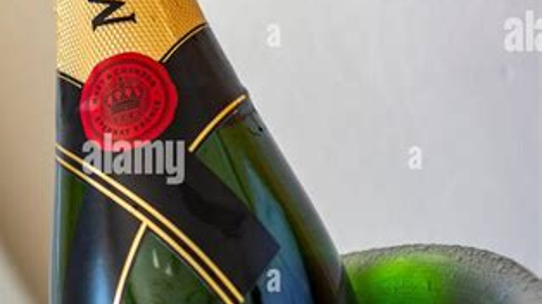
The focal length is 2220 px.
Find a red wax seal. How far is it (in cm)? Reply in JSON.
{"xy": [126, 101], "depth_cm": 62.7}
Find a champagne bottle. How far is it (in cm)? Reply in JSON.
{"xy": [163, 192], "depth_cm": 63.0}
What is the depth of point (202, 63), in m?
0.641
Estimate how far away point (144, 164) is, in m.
0.629
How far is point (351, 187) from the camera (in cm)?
77.7
